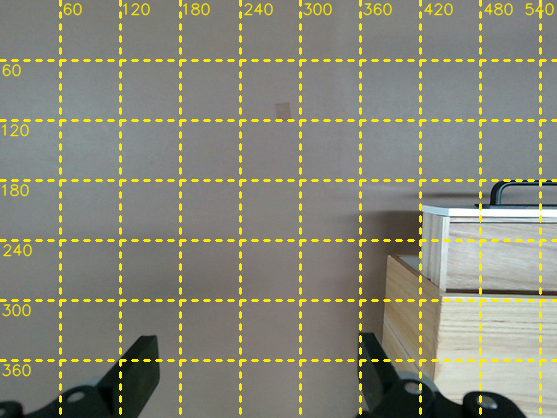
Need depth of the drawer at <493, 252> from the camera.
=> Approximately 41.4 centimetres.
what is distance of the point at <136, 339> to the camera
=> Approximately 61.1 centimetres.
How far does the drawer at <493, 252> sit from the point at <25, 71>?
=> Approximately 75.7 centimetres.
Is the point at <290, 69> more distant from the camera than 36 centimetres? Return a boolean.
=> True
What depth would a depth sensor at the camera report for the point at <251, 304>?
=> Approximately 60.4 centimetres.
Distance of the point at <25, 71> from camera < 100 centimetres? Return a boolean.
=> True
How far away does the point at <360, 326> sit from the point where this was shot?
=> Approximately 61.4 centimetres.
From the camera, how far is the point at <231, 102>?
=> Approximately 56.1 centimetres.
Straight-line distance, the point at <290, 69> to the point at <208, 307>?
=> Approximately 43.6 centimetres.
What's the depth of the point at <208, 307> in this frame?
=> Approximately 60.4 centimetres.
